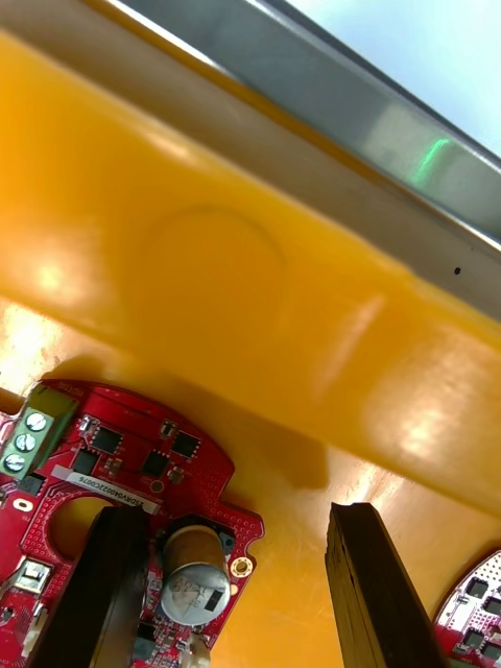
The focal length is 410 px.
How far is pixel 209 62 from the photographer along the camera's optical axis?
8.4cm

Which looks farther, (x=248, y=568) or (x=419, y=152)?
(x=248, y=568)

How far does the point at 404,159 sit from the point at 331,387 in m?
0.058

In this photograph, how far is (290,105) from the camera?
0.288ft

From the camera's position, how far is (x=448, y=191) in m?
0.095

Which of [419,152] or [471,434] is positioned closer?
[419,152]

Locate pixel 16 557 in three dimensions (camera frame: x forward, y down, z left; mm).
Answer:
(102, 59, 57)

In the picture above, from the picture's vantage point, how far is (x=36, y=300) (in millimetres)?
94

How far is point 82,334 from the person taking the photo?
0.320ft

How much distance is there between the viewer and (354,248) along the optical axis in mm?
98

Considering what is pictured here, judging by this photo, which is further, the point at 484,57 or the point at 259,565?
the point at 259,565

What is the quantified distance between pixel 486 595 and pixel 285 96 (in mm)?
158

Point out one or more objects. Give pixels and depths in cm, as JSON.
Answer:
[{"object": "round red circuit board", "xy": [137, 459], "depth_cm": 10.4}]

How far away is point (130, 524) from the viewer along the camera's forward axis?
0.093 meters

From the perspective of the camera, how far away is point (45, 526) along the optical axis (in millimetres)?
104

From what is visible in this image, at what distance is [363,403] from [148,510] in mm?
64

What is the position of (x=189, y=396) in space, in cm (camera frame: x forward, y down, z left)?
(10.4, 1.8, 1.3)

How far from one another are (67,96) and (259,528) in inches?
4.55
